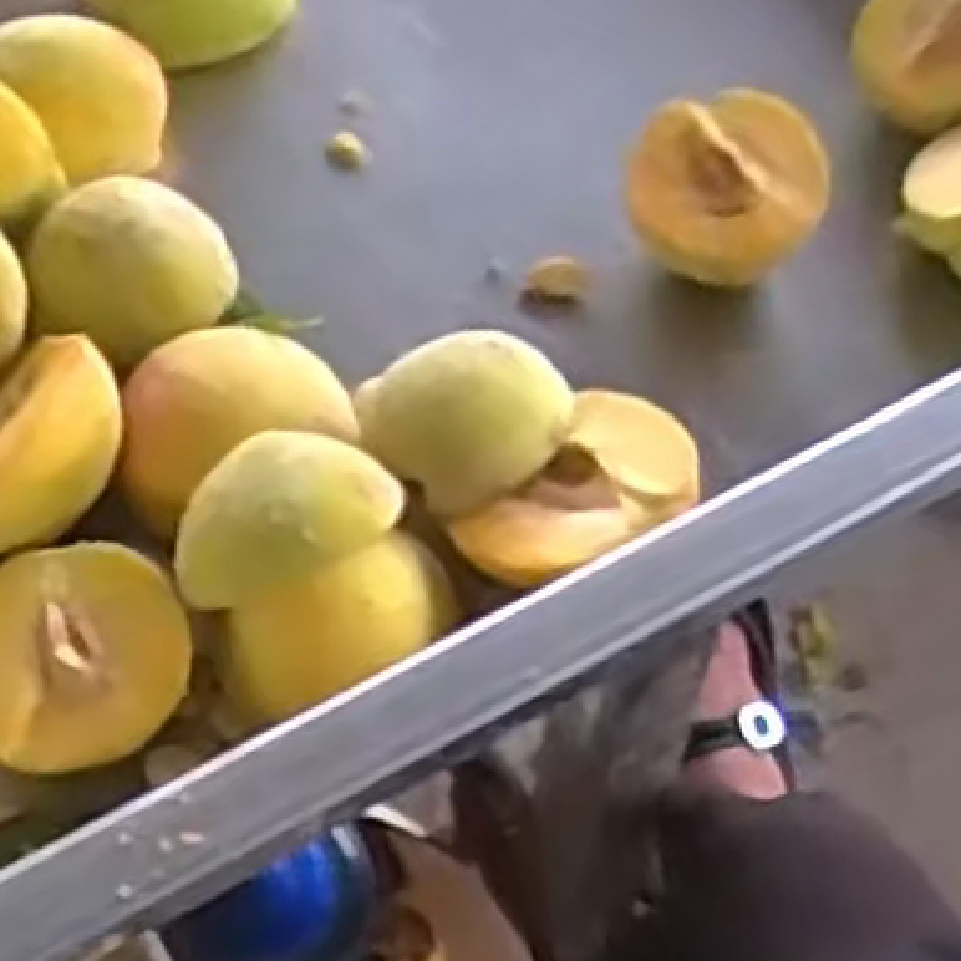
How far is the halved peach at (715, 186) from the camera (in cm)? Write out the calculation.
Opposite edges: (624, 186), (830, 186)
Physical span ≈ 5.9 cm
Span in the image = 830 - 624 = 206 px
Focal length ≈ 1750 px
Depth = focal length * physical span / span in the image = 1750 * 5.9 / 206 = 50.1 cm
